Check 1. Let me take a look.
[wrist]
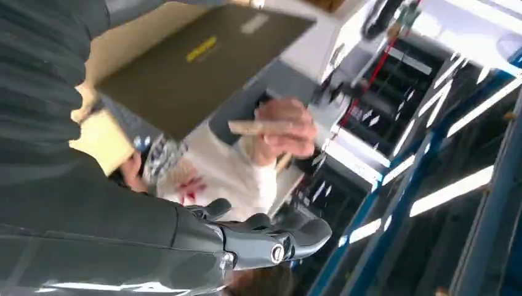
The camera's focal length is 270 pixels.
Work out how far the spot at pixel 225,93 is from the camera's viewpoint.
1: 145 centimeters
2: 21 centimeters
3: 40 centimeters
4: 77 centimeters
3

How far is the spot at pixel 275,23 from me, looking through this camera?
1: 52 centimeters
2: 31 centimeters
1

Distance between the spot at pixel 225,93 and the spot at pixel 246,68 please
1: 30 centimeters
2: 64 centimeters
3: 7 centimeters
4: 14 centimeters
3

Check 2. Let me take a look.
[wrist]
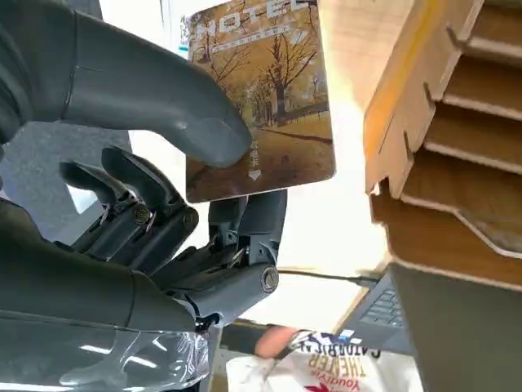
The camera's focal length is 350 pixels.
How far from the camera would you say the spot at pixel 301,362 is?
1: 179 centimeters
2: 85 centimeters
2

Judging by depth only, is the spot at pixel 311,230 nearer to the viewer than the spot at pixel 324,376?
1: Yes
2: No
1

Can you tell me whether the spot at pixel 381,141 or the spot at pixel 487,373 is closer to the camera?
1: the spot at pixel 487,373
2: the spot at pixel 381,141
2

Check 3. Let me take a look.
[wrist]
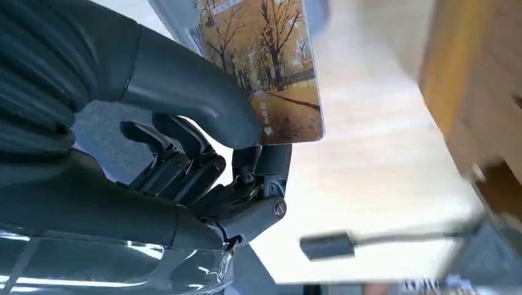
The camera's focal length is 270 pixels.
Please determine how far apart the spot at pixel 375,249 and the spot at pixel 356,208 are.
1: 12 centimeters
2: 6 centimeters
1

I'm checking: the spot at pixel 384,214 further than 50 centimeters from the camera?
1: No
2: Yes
1

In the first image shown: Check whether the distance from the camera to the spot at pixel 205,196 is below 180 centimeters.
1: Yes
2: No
1

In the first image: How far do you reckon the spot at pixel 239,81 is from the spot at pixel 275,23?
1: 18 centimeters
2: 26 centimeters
1

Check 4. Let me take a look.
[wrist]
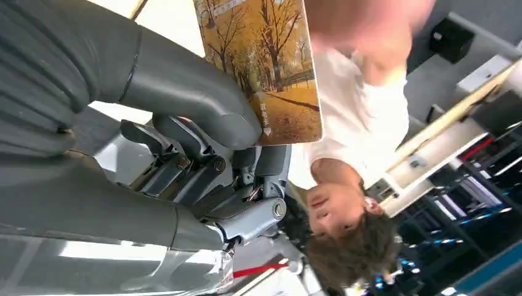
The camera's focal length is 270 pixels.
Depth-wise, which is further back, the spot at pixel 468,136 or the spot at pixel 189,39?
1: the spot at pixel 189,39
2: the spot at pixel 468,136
2

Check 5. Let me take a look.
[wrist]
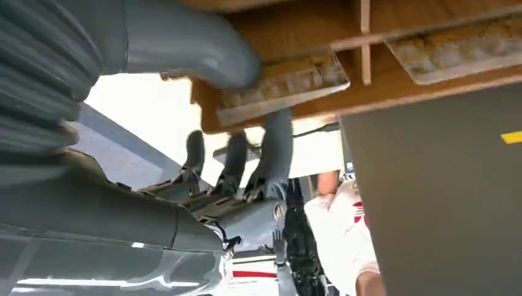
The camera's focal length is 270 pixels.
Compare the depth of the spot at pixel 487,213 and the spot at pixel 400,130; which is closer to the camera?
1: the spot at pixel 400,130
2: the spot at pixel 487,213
2

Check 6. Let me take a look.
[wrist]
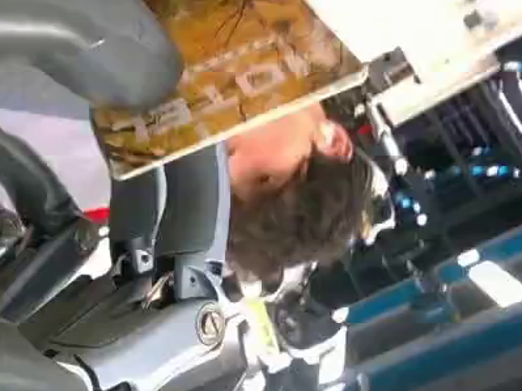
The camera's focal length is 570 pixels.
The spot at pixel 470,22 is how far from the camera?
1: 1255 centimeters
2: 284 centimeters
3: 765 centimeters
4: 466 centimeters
2

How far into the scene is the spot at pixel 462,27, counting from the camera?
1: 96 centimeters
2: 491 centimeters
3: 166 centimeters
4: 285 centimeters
4

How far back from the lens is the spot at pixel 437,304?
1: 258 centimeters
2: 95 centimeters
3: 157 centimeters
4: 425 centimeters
4

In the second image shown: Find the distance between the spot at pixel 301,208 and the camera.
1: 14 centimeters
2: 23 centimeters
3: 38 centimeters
3

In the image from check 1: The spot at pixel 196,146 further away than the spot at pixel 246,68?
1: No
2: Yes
2

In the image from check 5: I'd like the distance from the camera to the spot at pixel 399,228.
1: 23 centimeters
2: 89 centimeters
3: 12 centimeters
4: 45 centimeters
1

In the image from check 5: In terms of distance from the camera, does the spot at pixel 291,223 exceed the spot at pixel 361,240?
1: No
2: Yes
2

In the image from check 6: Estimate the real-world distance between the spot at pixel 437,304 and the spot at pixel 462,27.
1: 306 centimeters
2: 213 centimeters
2

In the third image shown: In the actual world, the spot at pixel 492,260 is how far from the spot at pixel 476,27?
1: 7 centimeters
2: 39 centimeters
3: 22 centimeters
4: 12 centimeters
2

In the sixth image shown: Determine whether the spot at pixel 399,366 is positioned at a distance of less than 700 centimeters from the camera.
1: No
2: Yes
2

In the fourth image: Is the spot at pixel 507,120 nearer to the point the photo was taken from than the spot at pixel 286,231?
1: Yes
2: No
2

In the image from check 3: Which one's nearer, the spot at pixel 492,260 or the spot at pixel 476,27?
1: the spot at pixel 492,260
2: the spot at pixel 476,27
2

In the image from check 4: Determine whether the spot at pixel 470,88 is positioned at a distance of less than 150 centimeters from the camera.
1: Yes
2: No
2

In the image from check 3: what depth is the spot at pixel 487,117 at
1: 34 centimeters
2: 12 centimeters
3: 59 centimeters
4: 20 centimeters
2

